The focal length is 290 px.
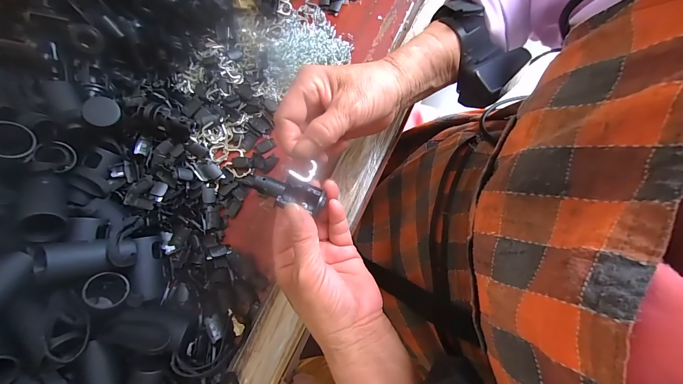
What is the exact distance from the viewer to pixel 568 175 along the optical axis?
0.461 feet

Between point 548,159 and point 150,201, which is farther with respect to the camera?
point 150,201

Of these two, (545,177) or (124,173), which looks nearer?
(545,177)

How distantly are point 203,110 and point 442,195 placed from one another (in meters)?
0.274

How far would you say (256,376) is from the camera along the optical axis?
0.265 metres

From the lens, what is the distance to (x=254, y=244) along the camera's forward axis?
30.9 cm

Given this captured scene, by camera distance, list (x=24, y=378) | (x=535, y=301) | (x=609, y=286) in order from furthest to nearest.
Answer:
(x=24, y=378)
(x=535, y=301)
(x=609, y=286)

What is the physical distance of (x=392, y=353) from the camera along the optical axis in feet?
0.655

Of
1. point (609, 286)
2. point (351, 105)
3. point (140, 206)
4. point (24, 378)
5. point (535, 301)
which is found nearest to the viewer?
point (609, 286)

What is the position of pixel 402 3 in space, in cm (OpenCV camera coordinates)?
(7.8, -24.1, 37.6)

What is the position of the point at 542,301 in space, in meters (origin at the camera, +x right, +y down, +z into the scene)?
(0.088, 0.048, 0.129)

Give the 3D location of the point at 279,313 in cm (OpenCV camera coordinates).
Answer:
(-5.9, 11.5, 28.0)

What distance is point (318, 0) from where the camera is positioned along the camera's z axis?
15.18 inches

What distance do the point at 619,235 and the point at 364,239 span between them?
10.99 inches

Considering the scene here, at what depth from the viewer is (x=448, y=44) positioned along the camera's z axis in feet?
0.775

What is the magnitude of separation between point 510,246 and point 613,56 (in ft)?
0.340

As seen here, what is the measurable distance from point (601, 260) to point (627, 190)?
3.4cm

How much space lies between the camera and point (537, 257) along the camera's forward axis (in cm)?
14.5

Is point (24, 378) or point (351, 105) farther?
point (24, 378)

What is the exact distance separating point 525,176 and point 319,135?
0.121 metres

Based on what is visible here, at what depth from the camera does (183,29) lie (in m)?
0.363

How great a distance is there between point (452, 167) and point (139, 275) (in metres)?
0.322

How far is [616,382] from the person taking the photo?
0.098 meters
